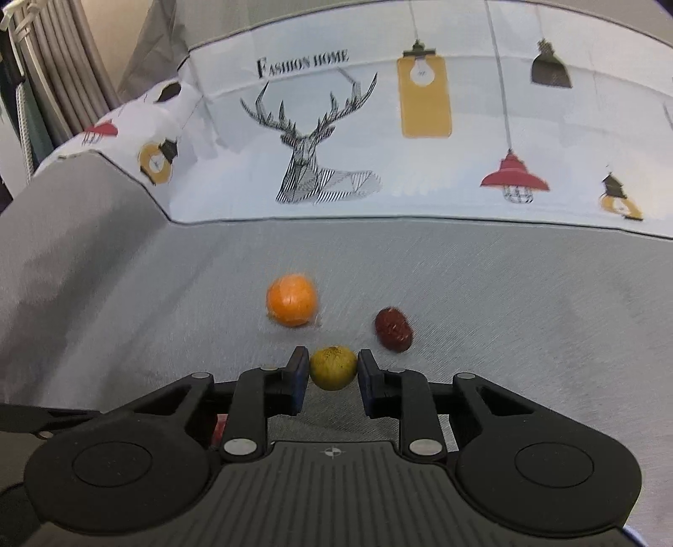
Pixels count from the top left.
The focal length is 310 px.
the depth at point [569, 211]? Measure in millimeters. 255 mm.
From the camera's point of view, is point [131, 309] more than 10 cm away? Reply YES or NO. YES.
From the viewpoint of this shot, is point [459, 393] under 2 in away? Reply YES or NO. NO.
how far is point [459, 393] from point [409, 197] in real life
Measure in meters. 0.269 m.
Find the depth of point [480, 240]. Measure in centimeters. 25.8 cm.
